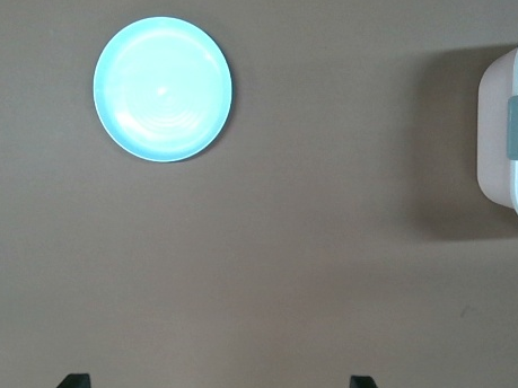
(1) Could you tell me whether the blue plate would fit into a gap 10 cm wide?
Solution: No.
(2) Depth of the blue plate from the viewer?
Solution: ~58.5 cm.
